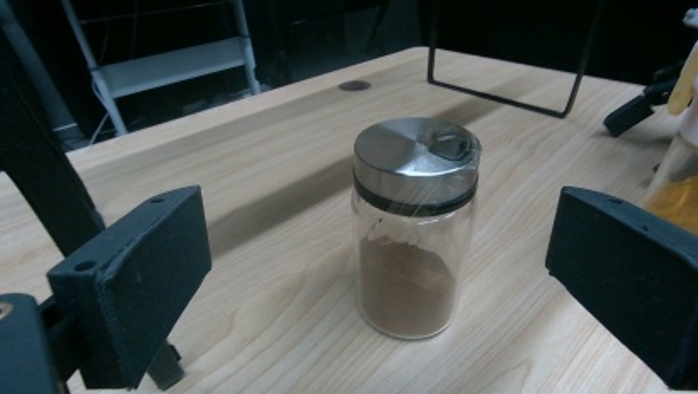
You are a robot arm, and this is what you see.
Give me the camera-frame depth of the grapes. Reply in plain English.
I don't see the grapes anywhere in the frame.

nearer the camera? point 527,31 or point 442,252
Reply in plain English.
Should be point 442,252.

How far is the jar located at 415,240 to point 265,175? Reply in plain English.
I'd say 28.5cm.

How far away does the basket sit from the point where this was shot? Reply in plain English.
No basket in view, so I can't say.

